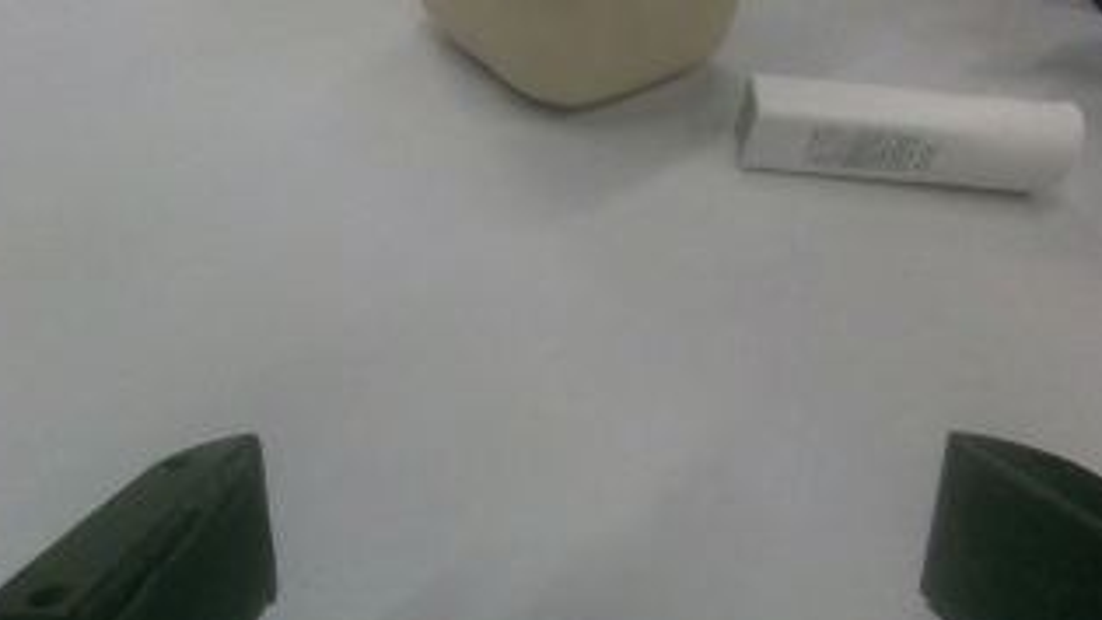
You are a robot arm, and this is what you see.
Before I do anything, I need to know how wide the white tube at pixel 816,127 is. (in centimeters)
Approx. 2.4 cm.
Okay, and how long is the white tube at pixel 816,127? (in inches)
Approx. 3.6 in.
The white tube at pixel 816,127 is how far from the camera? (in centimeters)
Approx. 20.5 cm.
